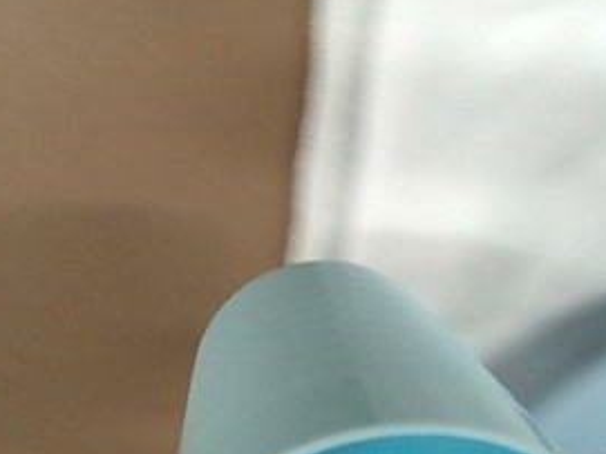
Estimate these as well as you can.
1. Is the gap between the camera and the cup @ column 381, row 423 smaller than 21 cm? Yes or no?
yes
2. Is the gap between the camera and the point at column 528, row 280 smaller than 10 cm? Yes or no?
no
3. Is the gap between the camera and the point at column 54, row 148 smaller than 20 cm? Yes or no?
no
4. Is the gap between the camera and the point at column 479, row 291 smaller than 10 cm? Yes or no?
no
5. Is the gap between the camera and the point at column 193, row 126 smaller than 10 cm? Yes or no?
no
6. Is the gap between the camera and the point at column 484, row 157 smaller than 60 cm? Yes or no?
yes
